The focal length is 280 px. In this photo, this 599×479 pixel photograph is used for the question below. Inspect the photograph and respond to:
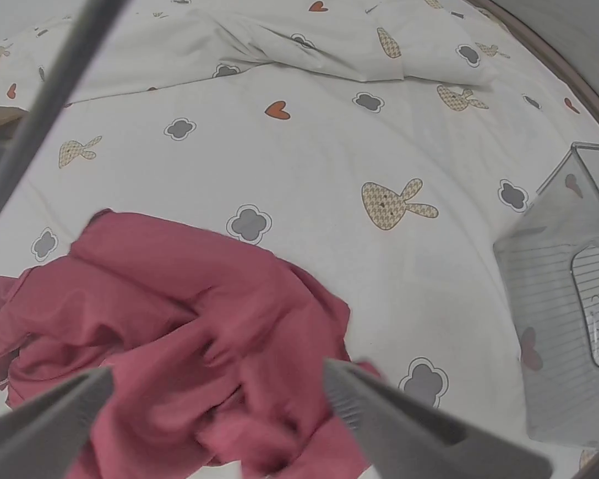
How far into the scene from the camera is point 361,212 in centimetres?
31.6

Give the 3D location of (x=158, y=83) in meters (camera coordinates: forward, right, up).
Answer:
(0.418, -0.235, 0.278)

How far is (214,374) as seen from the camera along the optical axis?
18.6cm

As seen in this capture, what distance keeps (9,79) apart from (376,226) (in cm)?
90.7

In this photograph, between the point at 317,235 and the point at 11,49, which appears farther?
the point at 11,49

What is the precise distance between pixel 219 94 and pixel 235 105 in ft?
0.137

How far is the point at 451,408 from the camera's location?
0.232 metres

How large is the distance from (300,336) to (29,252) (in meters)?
0.360

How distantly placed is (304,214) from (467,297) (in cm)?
18.7

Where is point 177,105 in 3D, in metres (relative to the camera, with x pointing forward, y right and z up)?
(0.397, -0.186, 0.215)

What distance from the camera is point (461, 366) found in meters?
0.249

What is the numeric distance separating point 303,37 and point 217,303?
417mm

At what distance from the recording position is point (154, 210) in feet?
1.000

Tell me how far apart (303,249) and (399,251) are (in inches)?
3.92

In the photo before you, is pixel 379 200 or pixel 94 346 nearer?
pixel 94 346

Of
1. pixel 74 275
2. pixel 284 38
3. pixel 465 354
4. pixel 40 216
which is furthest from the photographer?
pixel 284 38

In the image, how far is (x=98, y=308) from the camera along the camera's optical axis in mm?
163

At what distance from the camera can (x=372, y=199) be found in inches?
12.74

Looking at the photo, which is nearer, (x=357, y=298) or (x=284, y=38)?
(x=357, y=298)

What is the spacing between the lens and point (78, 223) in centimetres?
29.1

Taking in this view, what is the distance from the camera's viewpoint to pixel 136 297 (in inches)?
7.03

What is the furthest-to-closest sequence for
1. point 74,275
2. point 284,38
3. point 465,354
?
1. point 284,38
2. point 465,354
3. point 74,275

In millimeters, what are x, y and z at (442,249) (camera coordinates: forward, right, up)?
(299, 152, -11)
